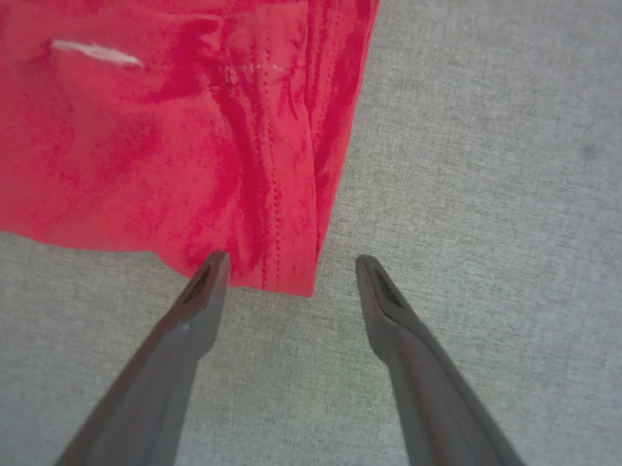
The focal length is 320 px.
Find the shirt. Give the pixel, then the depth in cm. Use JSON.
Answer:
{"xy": [124, 142], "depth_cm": 10.7}

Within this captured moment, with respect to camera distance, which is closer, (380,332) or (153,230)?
(380,332)

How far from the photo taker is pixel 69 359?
115mm

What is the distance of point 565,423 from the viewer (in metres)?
0.132

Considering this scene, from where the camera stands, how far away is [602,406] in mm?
133

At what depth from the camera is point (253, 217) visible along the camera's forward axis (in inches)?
4.40

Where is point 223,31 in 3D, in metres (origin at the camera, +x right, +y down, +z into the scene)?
(-0.029, -0.068, 0.104)

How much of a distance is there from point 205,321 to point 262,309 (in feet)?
0.128

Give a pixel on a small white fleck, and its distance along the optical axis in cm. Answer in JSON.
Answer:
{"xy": [94, 52], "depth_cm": 10.1}

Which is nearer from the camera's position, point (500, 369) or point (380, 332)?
point (380, 332)

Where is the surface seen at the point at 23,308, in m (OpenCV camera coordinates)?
(-0.112, 0.030, 0.112)

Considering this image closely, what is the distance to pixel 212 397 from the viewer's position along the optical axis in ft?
0.394

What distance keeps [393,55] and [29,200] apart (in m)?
0.145

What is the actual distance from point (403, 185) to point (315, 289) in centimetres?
5.0

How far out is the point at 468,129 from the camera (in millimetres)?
120

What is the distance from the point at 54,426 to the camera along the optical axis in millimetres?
117

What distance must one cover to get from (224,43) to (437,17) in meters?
0.077

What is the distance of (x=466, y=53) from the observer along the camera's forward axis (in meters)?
0.119
